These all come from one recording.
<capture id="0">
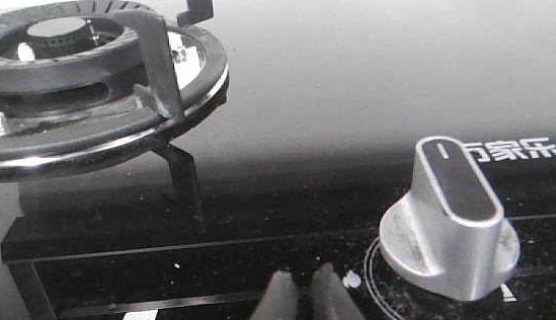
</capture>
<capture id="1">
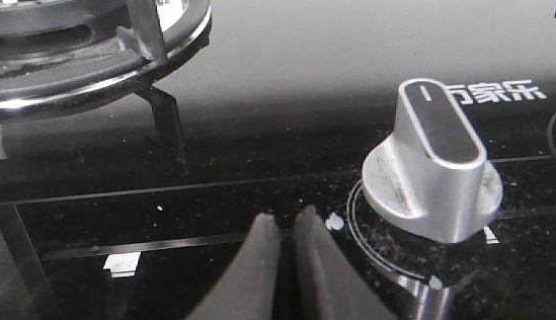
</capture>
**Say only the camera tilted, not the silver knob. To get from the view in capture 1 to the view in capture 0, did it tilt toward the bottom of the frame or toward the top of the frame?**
toward the top of the frame

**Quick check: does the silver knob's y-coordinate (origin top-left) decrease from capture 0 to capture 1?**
yes

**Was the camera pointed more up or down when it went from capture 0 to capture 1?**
down

